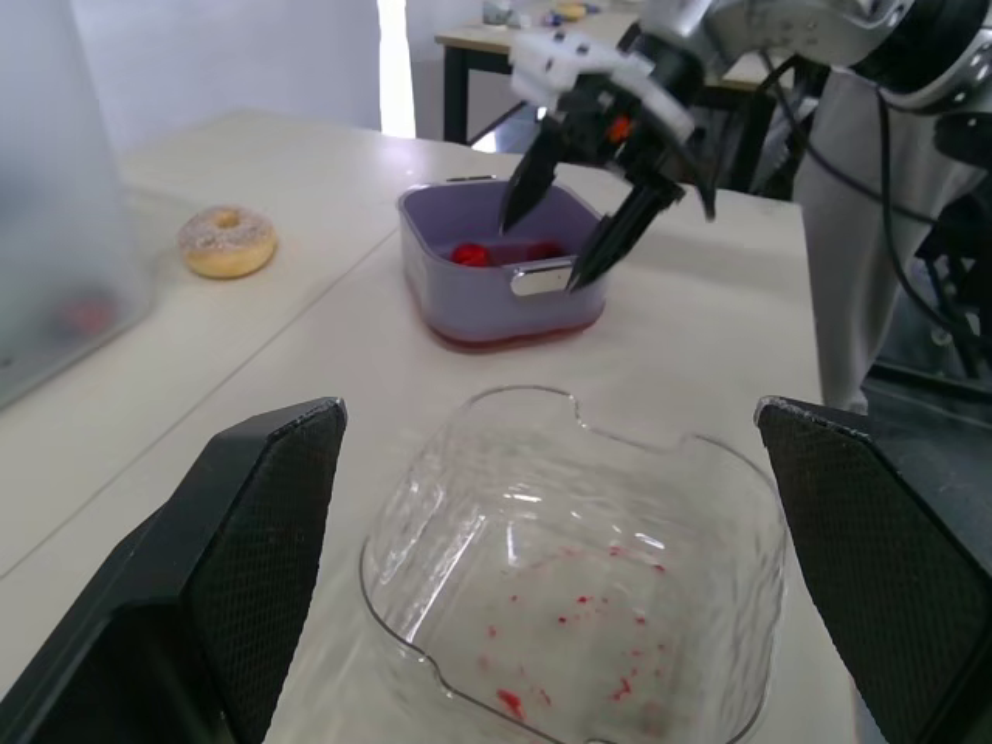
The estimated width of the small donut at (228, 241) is 7.7 centimetres.
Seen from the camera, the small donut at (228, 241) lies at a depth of 49.9 centimetres.
